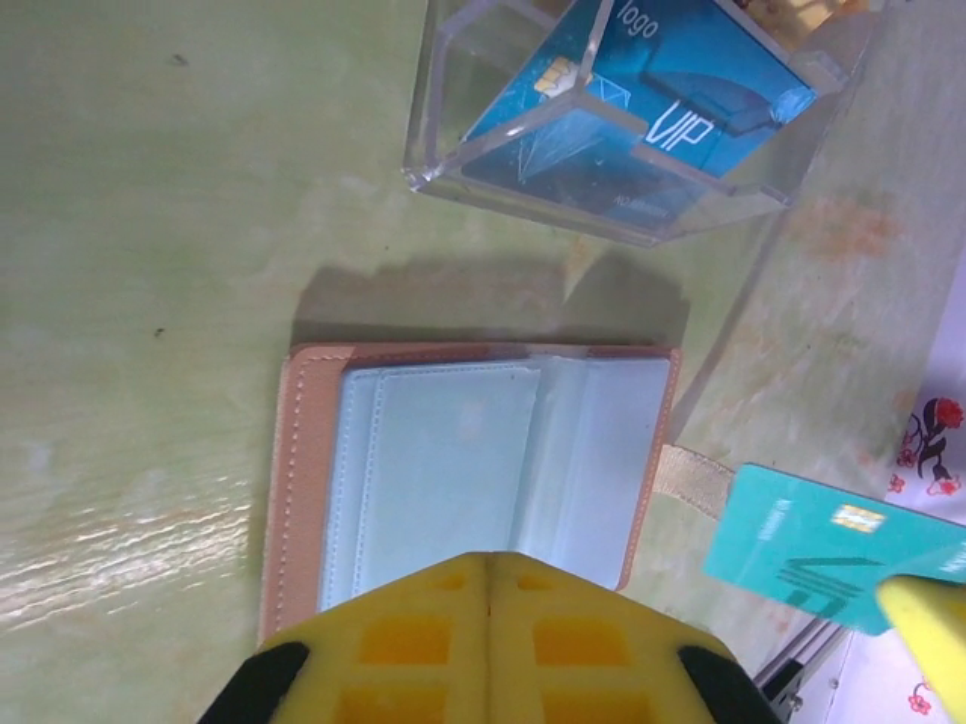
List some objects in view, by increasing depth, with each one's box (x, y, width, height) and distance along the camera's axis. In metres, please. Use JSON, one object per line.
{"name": "clear plastic box", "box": [403, 0, 475, 246], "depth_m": 0.137}
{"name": "blue VIP card", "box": [463, 0, 352, 228], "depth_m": 0.142}
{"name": "pink card wallet", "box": [260, 342, 419, 296], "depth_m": 0.142}
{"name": "blue VIP card", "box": [703, 465, 263, 170], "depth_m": 0.159}

